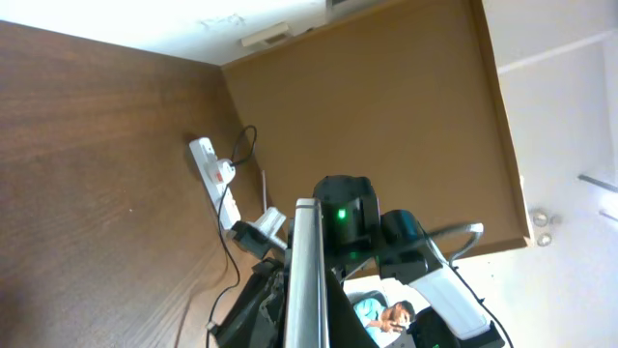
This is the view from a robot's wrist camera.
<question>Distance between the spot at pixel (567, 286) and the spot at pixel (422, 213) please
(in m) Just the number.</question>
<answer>2.521</answer>
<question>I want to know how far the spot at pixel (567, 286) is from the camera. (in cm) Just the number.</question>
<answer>261.4</answer>
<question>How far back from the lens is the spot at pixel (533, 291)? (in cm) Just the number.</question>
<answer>265.5</answer>
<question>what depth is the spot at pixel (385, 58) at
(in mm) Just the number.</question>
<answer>944</answer>
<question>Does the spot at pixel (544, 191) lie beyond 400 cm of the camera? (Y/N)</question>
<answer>N</answer>
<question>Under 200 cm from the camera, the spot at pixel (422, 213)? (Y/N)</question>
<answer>Y</answer>
